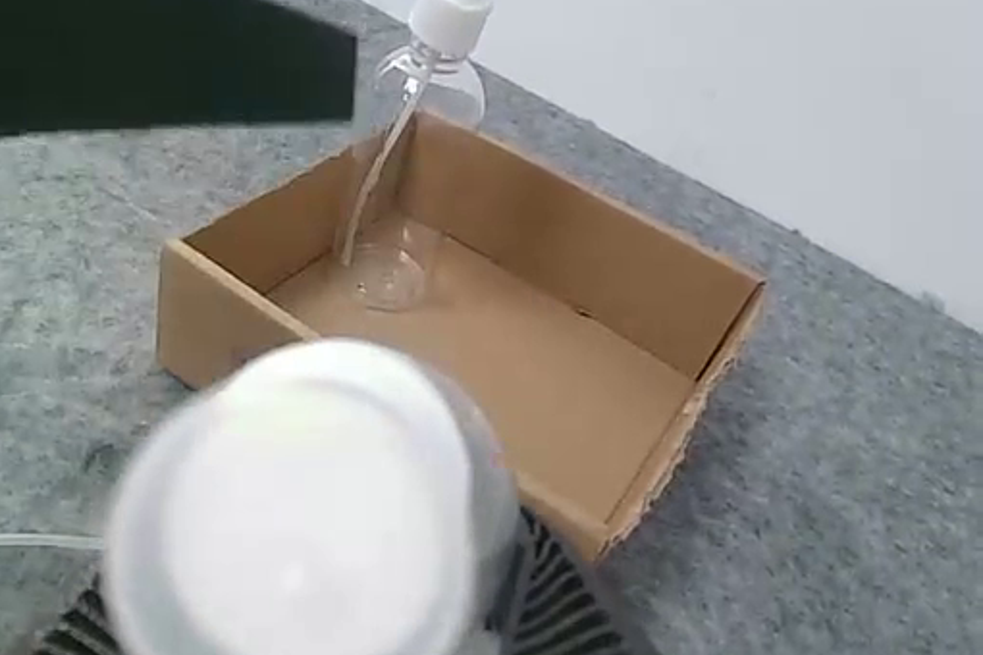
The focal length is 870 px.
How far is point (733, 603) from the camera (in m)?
0.279
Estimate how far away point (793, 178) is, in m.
0.446
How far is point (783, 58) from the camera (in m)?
0.423
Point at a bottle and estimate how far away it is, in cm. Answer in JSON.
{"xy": [386, 249], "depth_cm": 36.0}
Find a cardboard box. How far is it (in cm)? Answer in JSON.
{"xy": [590, 326], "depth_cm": 36.5}
